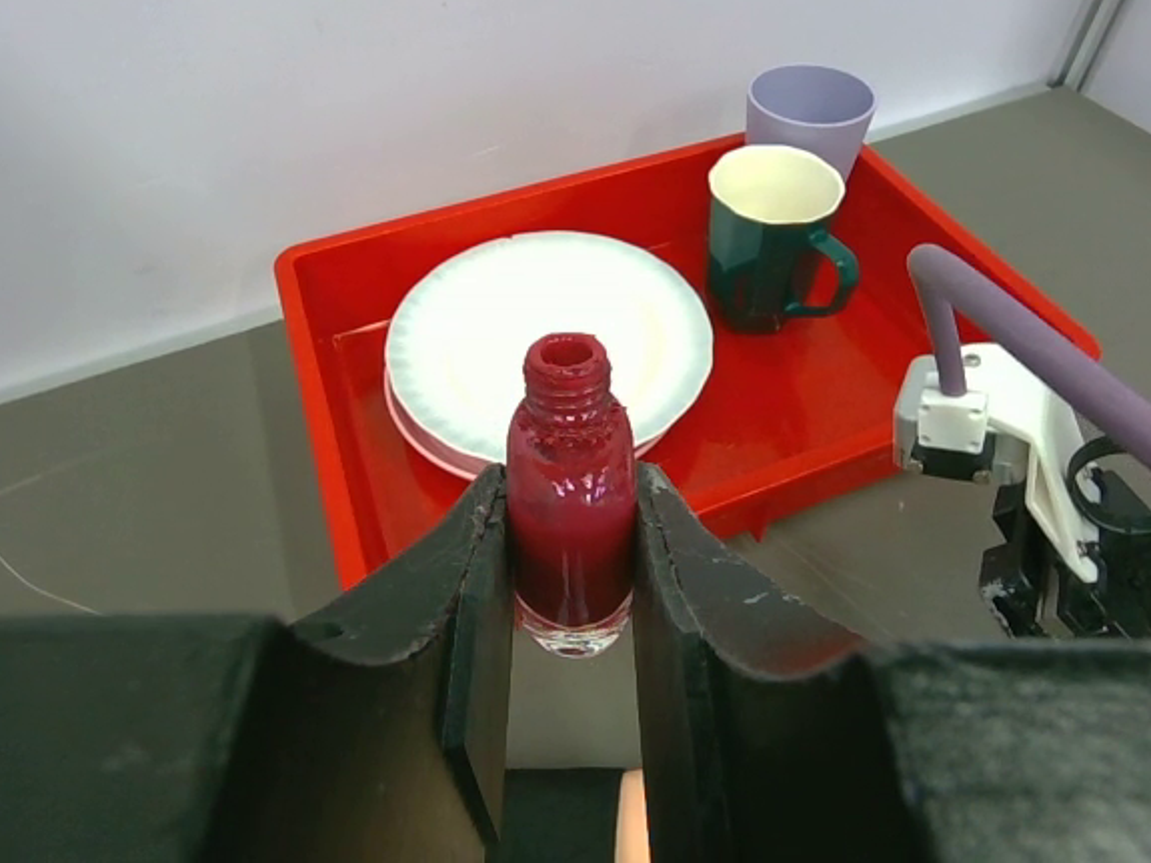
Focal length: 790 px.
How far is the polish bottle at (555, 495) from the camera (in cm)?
11.7
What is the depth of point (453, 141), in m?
0.60
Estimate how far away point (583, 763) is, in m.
0.38
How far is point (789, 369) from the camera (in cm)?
54.1
